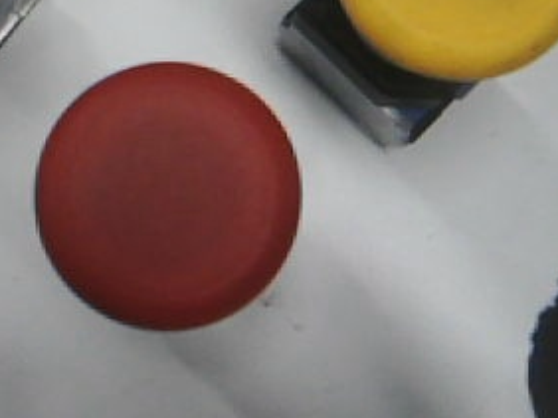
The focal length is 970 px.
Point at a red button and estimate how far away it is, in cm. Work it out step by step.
Position in the image: (169, 171)
Edge pixels: (168, 64), (168, 329)
Size in the image = 329 - 64 = 265 px
Actual size ~ 3.8 cm
Depth = focal length * actual size / size in the image = 970 * 3.8 / 265 = 13.9 cm
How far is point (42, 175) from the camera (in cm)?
13.9
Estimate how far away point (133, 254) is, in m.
0.135
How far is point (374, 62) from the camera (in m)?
0.181
